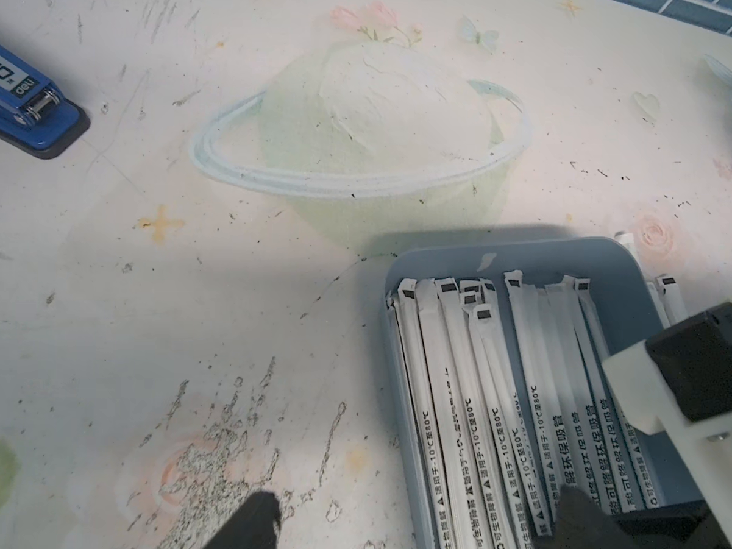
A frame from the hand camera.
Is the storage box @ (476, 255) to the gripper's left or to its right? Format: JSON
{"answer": "right"}

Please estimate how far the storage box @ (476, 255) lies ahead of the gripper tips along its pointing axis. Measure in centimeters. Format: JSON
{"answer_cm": 17.2}

